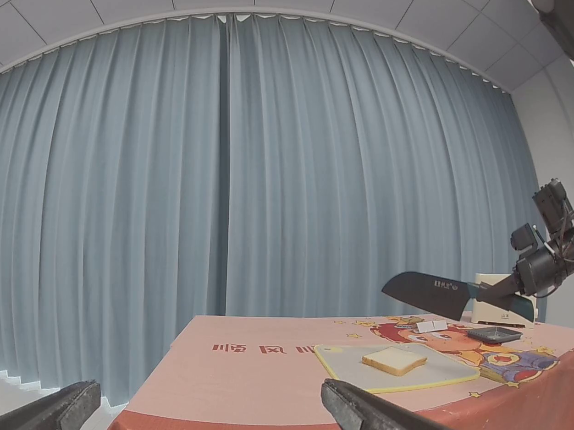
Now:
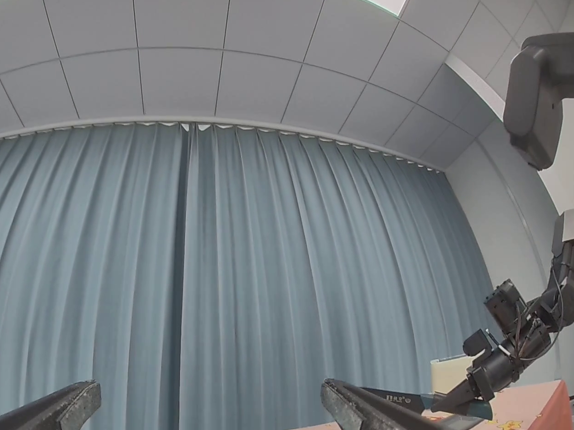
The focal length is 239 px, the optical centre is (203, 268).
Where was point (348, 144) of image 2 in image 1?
[407, 42]
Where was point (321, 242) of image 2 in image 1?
[374, 141]
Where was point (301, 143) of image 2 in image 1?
[354, 36]
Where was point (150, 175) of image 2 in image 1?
[188, 71]
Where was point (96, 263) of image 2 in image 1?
[140, 164]
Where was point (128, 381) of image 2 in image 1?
[178, 273]
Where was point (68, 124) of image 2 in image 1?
[93, 32]
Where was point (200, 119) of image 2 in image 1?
[238, 10]
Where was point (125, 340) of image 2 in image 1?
[174, 235]
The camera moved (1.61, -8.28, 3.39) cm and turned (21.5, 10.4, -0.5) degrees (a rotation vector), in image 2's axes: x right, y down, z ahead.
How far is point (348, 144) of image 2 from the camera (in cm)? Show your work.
In image 1: (407, 42)
Lens distortion: too large to triangulate
Depth by eye ≈ 197.9 cm
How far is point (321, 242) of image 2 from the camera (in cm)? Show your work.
In image 1: (374, 141)
Lens distortion: too large to triangulate
Depth by eye ≈ 151.8 cm
